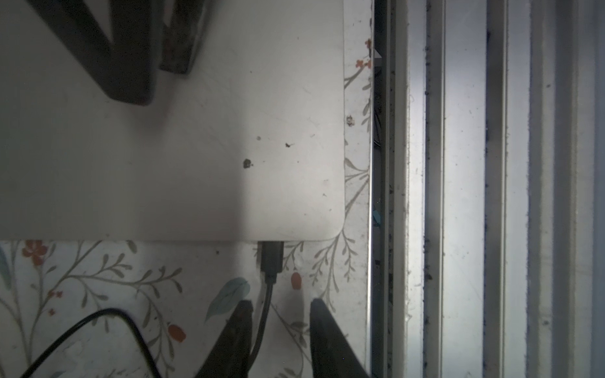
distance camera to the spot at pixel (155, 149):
10cm
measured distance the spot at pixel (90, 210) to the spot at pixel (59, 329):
7cm
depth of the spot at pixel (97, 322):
11cm
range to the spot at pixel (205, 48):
10cm
